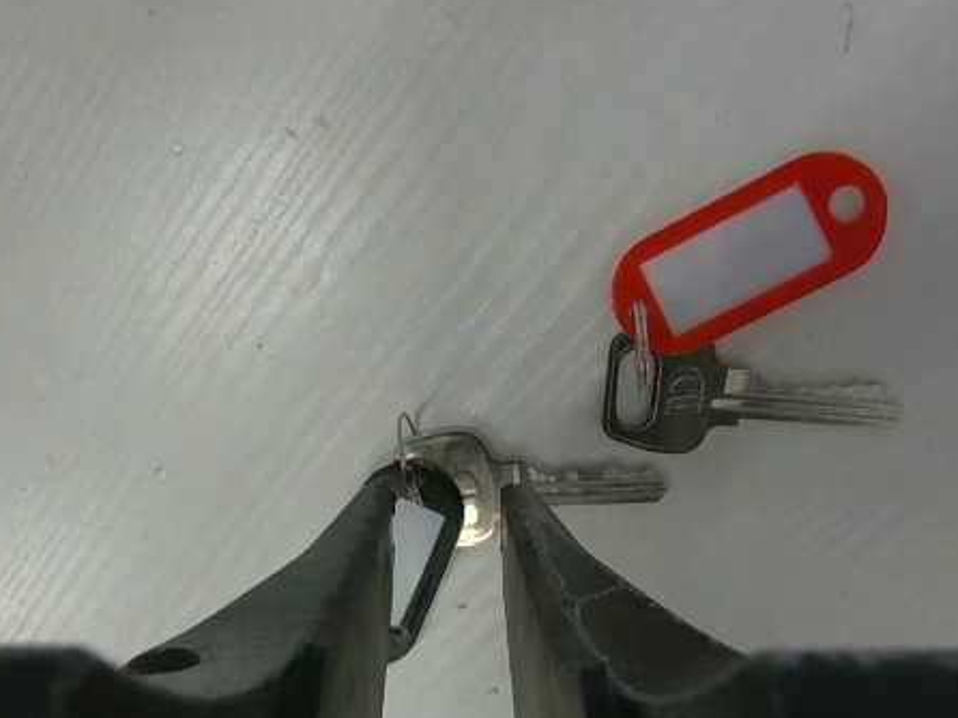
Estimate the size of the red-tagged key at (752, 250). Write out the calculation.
Physical size ≈ 4.9 cm
Opposite edges: (617, 320), (882, 185)
Size in pixels = √((882 − 617)² + (320 − 185)²) = 297 px
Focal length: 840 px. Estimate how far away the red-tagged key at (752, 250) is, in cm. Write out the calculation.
Distance from the camera = focal length × physical size ÷ size in pixels = 840 × 4.9 ÷ 297 = 13.9 cm
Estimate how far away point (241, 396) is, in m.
0.172
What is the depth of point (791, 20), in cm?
13.7
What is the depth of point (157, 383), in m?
0.175
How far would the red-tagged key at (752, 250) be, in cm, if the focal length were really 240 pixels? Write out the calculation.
Distance from the camera = focal length × physical size ÷ size in pixels = 240 × 4.9 ÷ 297 = 4.0 cm
